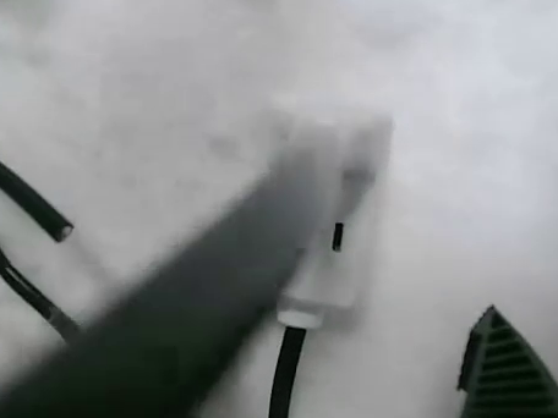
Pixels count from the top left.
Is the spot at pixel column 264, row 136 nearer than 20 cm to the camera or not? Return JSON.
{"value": true}
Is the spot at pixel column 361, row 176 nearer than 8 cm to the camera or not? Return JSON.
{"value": false}
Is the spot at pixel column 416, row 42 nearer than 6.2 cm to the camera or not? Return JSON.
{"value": false}
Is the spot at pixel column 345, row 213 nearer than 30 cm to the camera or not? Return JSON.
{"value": true}
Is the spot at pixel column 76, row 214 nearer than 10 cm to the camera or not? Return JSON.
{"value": false}
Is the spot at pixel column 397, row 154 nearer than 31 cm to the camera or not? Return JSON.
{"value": true}
